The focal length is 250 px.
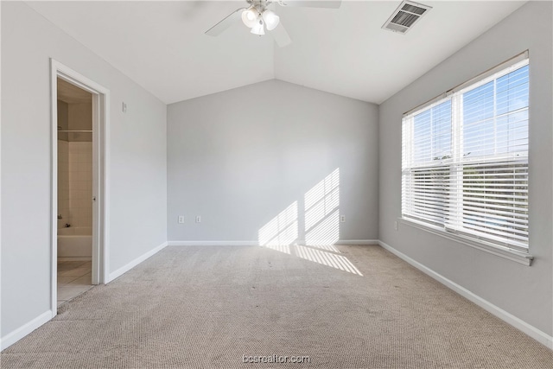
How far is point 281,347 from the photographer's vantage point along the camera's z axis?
1.73m

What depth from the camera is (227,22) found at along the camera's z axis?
211cm

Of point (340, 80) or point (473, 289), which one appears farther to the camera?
point (340, 80)

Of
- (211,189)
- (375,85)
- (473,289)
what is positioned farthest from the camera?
(211,189)

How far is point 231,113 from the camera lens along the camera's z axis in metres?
4.47

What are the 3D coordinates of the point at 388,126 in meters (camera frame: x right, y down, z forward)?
(1.85, -0.96, 4.16)

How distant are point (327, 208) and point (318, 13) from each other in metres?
2.97

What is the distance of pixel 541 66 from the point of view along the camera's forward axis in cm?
179

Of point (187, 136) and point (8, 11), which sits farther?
point (187, 136)

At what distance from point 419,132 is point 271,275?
8.83 feet

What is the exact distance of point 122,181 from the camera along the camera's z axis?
314 centimetres

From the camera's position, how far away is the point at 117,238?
3070mm

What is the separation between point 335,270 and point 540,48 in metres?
2.76

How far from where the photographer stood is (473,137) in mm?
2432

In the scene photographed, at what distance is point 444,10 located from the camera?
6.93 feet

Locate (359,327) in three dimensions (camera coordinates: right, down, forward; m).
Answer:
(0.65, 1.12, 1.98)

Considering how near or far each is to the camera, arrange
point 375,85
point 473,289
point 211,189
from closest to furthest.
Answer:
point 473,289
point 375,85
point 211,189

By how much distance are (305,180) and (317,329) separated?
2.82 metres

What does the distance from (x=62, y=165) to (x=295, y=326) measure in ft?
15.9

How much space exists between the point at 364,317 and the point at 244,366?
1.08 metres

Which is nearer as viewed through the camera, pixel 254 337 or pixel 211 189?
pixel 254 337

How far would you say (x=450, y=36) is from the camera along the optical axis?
240 centimetres

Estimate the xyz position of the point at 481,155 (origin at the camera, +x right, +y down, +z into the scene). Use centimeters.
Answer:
(190, -27, 232)
